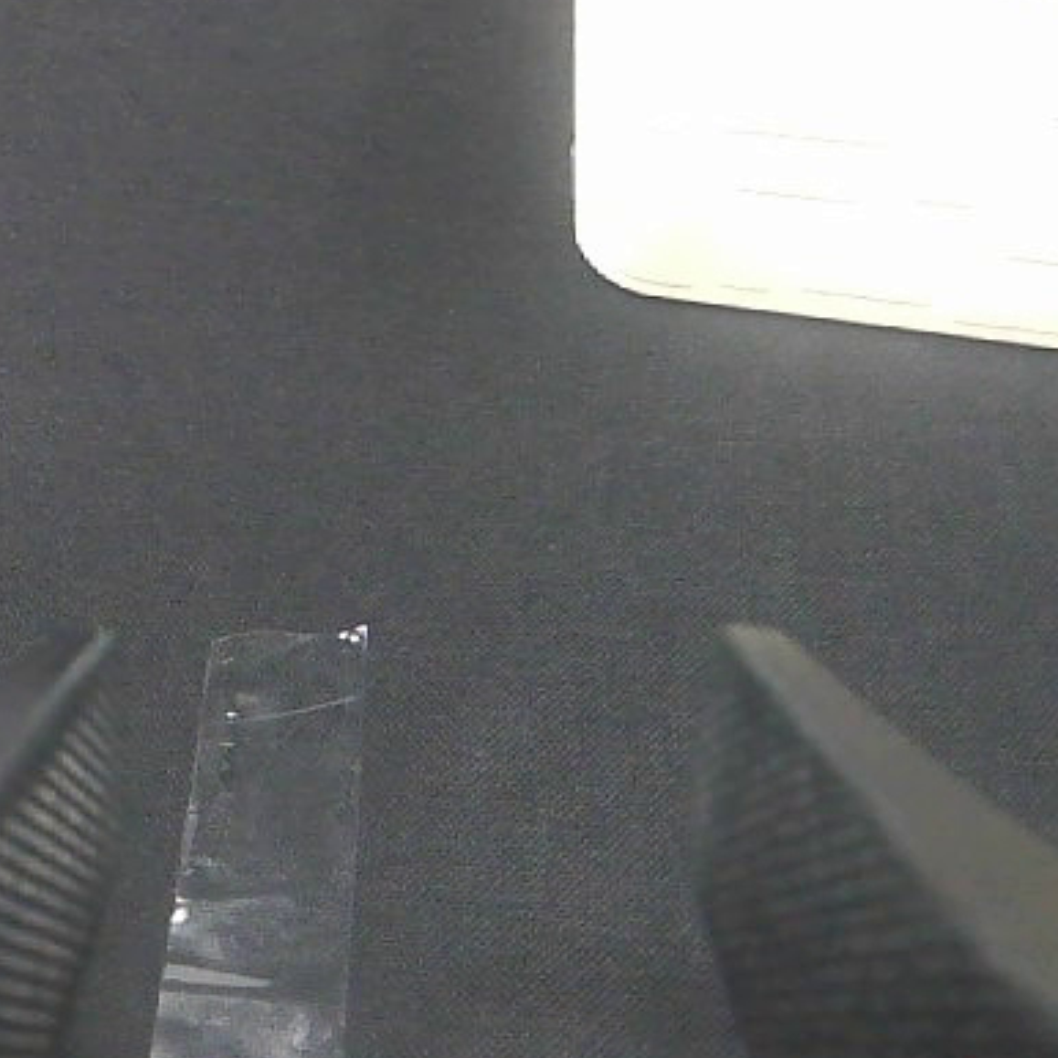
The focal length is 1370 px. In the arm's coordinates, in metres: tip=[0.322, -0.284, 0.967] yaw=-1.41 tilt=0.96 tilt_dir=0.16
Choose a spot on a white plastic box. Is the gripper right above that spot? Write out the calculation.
White plastic box: at (925, 116)
Going straight down, the gripper lands: below the picture
Gap right in the picture ≈ 0.148 m
Gap up in the picture ≈ 0.226 m
Picture right, in the arm's axes = (cos(yaw), sin(yaw)) = (cos(-1.41), sin(-1.41)) = (0.160, -0.987)
Picture up, in the arm's axes = (-sin(yaw), cos(yaw)) = (0.987, 0.160)
Move = gap right * picture right + gap up * picture up = 0.148 * (0.160, -0.987) + 0.226 * (0.987, 0.160) = (0.247, -0.110) m
New position = tip + move = (0.322, -0.284) + (0.247, -0.110) = (0.569, -0.394) m
Distance to move = sqrt(0.247^2 + (-0.110)^2) = 0.270 m
Lined up (within 0.02 m)? 0.270 >= 0.02, so no
